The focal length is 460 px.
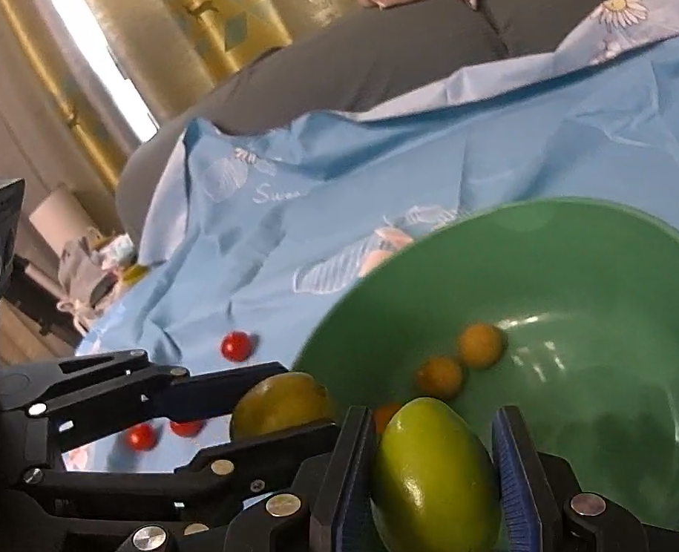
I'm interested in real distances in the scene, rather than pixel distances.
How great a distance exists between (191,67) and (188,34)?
95 millimetres

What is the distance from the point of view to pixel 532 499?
0.07m

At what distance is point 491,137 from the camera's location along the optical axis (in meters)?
0.48

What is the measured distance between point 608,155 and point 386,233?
209 millimetres

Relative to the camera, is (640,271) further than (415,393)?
No

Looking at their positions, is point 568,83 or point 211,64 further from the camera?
point 211,64

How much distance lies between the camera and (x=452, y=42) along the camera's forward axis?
21.57 inches

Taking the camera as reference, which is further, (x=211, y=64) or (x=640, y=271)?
(x=211, y=64)

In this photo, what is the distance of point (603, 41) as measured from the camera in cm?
41.6

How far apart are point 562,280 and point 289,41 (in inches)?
41.67

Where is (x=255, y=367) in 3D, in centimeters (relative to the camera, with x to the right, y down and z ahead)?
(-3.5, 3.7, 18.4)

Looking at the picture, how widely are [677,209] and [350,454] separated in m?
0.30

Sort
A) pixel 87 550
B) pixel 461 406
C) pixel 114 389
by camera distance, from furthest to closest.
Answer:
pixel 461 406, pixel 114 389, pixel 87 550

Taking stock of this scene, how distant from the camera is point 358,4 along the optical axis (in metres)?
0.94

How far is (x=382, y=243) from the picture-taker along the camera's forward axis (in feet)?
1.21

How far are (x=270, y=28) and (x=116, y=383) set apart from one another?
1.09 m

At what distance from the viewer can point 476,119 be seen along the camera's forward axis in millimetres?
544

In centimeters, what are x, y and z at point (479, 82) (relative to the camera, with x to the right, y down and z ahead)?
(16.6, -24.8, 52.4)

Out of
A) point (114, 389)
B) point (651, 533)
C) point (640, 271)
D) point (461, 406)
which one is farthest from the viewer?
point (461, 406)

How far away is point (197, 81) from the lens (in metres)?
1.13

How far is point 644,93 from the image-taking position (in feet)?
1.15

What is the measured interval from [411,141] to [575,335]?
0.43 m

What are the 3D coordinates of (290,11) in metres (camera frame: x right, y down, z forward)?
(-0.149, -0.642, 0.986)
